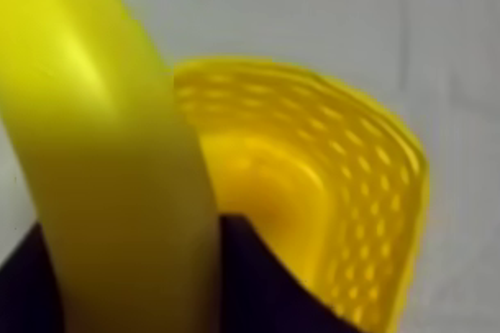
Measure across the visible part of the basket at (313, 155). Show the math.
Actual span ≈ 17.1 cm
Opposite edges: (194, 61), (412, 258)
Span in the image = √((412 − 194)² + (258 − 61)²) = 294 px
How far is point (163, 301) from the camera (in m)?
0.113
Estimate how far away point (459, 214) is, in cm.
45.0
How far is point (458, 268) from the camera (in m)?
0.437
